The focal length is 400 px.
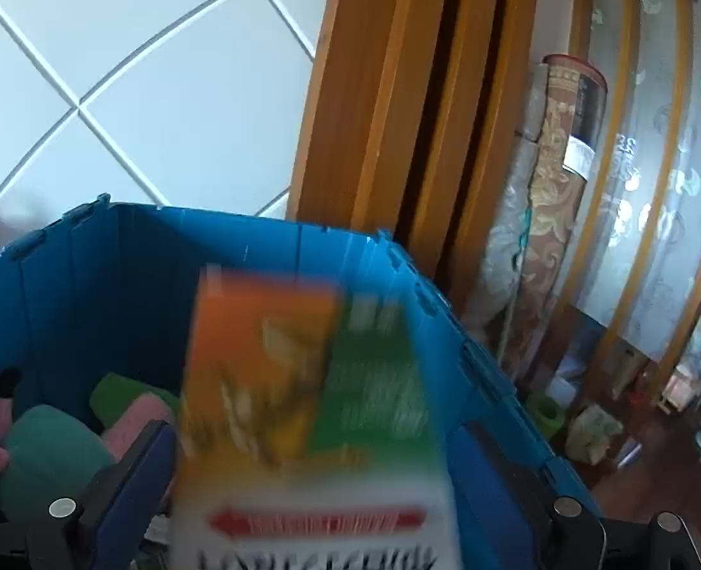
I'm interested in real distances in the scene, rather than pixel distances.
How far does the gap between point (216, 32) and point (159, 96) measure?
169mm

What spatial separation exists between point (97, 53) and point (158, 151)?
250 mm

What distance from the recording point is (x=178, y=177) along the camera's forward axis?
713mm

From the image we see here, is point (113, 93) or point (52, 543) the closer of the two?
point (52, 543)

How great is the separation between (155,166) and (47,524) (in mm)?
758

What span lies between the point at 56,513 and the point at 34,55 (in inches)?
31.99

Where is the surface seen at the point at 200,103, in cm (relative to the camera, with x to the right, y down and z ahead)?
(-28.3, -35.7, 67.3)

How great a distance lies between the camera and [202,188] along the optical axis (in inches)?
29.42

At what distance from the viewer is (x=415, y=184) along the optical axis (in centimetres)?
65.2

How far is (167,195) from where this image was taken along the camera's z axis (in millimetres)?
715

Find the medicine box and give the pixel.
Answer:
(317, 481)

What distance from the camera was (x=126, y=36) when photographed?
560 mm

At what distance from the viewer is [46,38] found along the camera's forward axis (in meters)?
0.463

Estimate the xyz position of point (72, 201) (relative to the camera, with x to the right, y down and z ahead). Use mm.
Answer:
(-542, -176, 633)

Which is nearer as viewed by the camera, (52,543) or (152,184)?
(52,543)

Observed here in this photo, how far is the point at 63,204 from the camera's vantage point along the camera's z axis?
0.623 m

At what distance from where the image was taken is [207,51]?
2.083 ft

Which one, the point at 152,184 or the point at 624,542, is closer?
the point at 624,542
